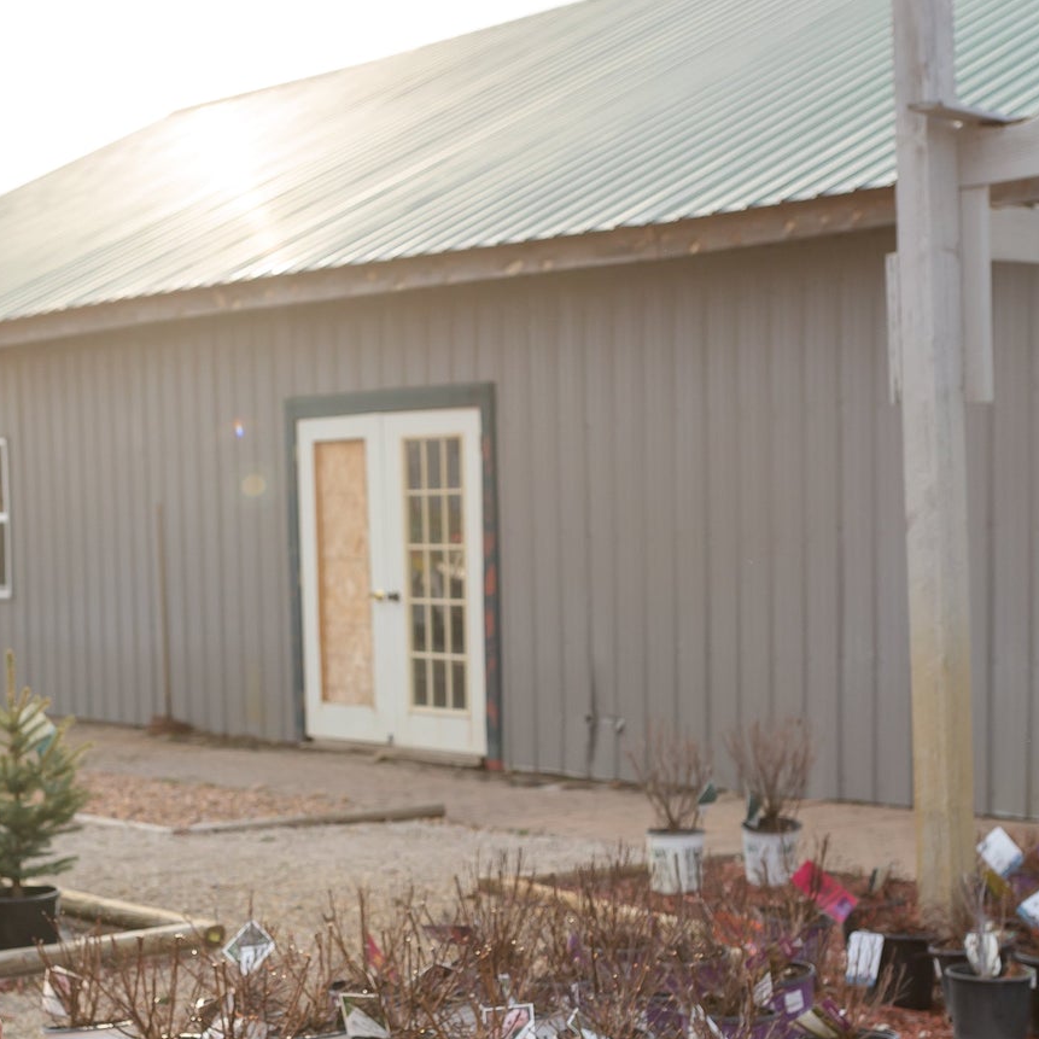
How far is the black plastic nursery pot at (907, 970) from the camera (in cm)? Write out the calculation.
Edge pixels: (907, 932), (907, 1009)
True size ≈ 22.1 cm
Size in the image = 1009 - 932 = 77 px
Focal length ≈ 2230 px
Depth = focal length · true size / size in the image = 2230 · 22.1 / 77 = 640.0 cm
